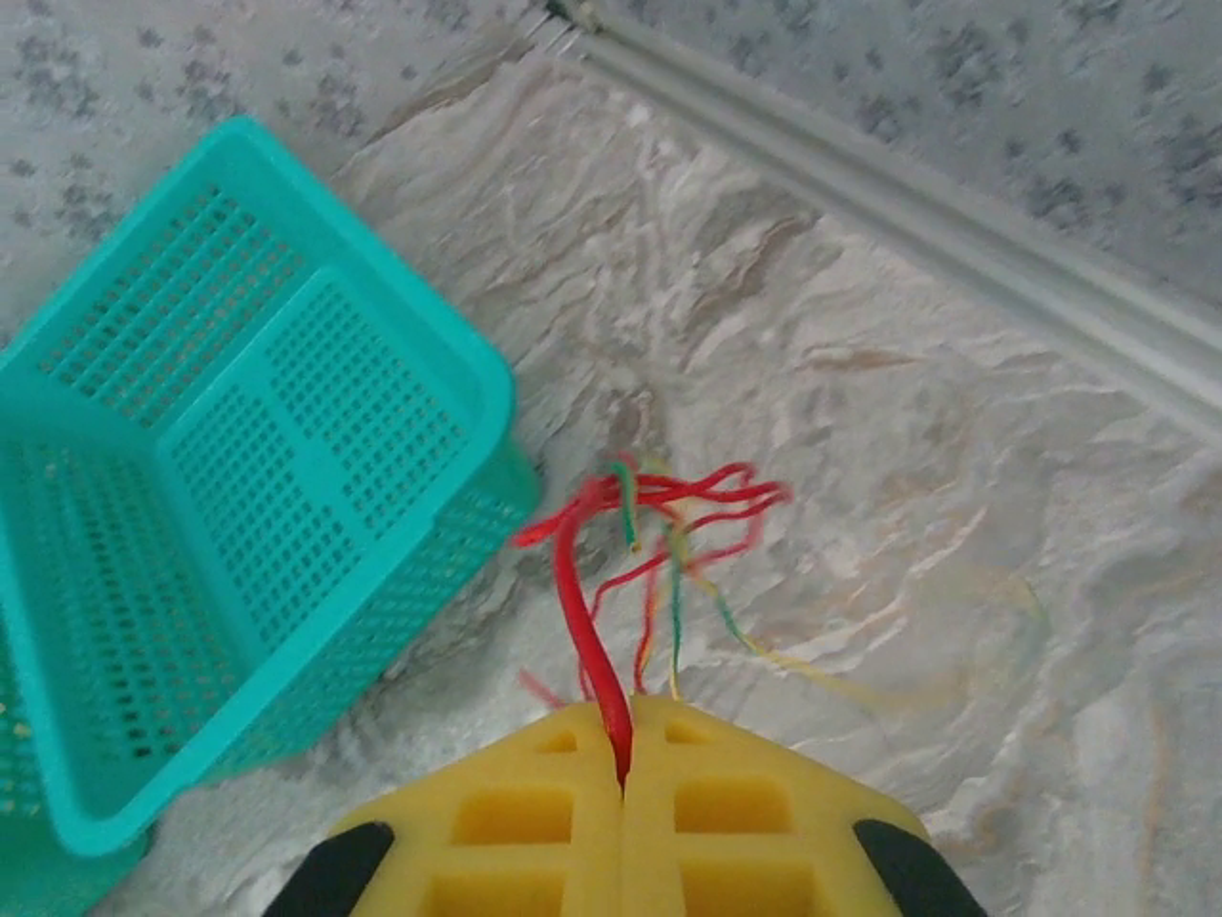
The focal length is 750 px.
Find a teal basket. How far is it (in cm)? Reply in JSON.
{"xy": [260, 459], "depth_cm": 48.8}
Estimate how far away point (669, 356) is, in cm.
39.3
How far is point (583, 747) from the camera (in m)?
0.079
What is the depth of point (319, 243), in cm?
52.0
